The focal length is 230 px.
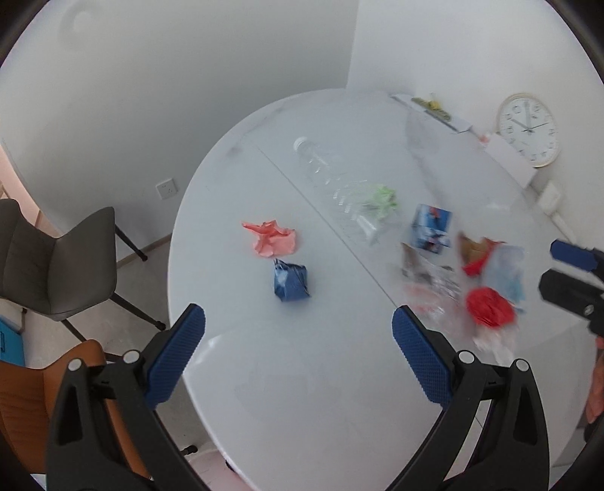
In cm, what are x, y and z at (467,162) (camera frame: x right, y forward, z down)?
(44.8, 46.3, -21.7)

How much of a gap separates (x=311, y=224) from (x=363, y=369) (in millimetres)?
191

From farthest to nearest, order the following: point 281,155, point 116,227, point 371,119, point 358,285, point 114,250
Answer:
point 116,227, point 114,250, point 371,119, point 281,155, point 358,285

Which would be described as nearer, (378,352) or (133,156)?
(378,352)

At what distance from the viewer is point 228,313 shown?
0.23 metres

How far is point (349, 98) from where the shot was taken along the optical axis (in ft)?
1.99

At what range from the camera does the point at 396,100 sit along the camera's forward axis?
668 millimetres

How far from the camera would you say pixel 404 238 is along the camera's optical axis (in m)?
0.30

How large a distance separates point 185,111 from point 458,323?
1.02m

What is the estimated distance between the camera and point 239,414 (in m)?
0.17

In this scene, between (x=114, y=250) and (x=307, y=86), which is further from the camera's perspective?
(x=307, y=86)

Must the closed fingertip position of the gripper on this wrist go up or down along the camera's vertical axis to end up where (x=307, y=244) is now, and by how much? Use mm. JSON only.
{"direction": "up", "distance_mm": 35}

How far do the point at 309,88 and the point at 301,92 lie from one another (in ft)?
0.16

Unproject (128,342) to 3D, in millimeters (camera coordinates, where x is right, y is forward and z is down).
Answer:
(-817, 831, 472)

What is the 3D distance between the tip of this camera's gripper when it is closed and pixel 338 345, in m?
0.12

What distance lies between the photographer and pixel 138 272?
1046mm

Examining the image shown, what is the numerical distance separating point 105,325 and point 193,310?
1.29 meters

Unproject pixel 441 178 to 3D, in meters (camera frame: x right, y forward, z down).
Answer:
(0.296, 0.400, -0.138)

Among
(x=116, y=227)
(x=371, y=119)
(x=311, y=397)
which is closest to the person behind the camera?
(x=311, y=397)

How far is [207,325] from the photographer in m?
0.22

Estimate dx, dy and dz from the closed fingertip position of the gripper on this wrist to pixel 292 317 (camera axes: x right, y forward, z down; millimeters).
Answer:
(-5, 104, 41)

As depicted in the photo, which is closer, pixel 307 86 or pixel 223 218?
pixel 223 218

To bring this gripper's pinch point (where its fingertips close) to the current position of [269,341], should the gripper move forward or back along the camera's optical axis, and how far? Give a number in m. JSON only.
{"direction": "forward", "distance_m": 0.089}

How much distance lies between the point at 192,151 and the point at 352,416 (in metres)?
1.05

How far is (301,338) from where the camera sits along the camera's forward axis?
0.730ft

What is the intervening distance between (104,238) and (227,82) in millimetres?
761

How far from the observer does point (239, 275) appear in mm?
259
